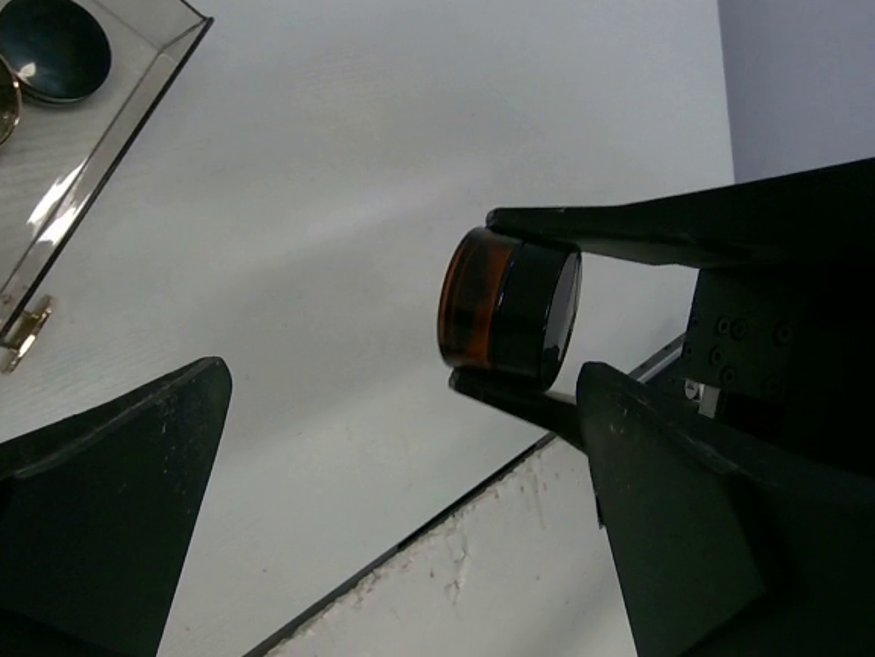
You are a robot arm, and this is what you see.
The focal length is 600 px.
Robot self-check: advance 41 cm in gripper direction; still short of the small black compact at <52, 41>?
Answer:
No
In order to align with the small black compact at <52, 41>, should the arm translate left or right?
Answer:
left
